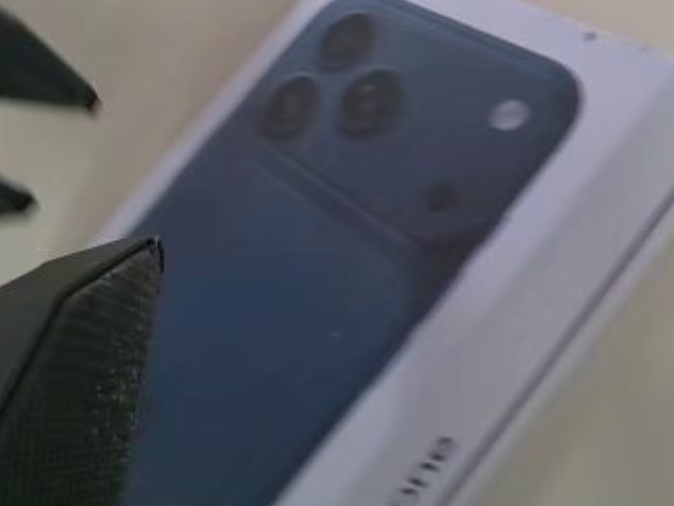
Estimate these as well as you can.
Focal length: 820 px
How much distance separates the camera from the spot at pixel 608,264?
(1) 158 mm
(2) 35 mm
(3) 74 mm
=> 1
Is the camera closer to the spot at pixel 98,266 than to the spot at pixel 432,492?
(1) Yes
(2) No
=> 1
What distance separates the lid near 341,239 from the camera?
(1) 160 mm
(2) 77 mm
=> 1
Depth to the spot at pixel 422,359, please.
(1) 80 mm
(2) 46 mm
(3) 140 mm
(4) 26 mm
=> 3
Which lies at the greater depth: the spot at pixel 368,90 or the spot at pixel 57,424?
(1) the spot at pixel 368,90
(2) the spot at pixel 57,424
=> 1
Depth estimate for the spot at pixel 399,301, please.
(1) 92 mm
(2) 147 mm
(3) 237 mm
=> 2
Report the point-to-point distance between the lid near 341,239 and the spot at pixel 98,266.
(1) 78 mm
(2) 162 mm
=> 1
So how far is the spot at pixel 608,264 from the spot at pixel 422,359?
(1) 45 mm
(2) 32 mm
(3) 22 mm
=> 1
